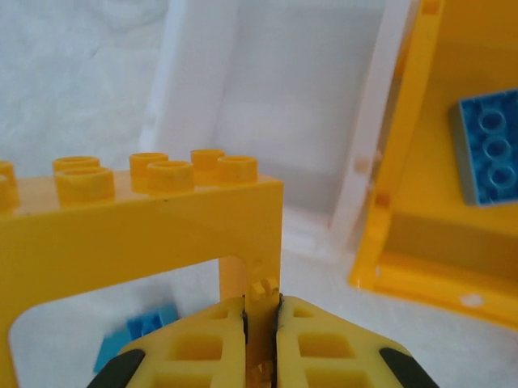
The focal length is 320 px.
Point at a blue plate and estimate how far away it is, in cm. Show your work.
Pixel: (490, 149)
Endpoints: (486, 94), (486, 204)
Size in the image = 204 - 94 = 110 px
True size ≈ 6.4 cm
Depth = focal length × true size / size in the image = 320 × 6.4 / 110 = 18.6 cm
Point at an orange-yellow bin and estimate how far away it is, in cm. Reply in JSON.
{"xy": [421, 202], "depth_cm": 21.0}
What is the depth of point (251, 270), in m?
0.08
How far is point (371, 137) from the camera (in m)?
0.15
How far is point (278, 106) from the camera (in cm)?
23.2
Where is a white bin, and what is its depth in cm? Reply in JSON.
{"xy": [368, 153], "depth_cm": 14.7}
